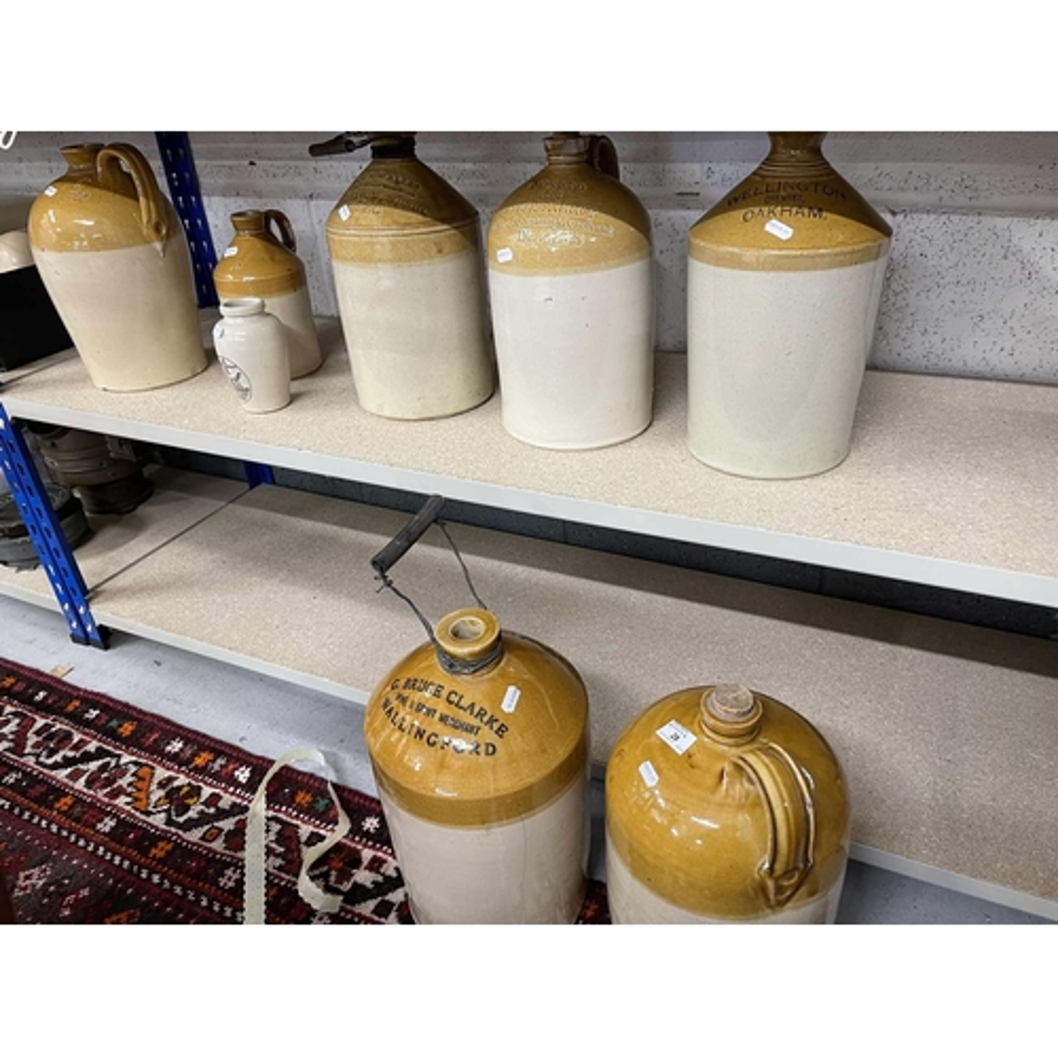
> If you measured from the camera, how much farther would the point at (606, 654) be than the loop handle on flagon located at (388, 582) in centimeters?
Roughly 41 cm
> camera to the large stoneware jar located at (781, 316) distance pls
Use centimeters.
Roughly 118 cm
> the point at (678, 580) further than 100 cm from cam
Yes
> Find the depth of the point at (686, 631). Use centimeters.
Roughly 176 cm
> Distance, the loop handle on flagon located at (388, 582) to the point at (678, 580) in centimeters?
Roughly 71 cm
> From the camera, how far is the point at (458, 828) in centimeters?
Roughly 134 cm
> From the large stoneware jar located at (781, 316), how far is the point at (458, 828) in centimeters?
Roughly 69 cm
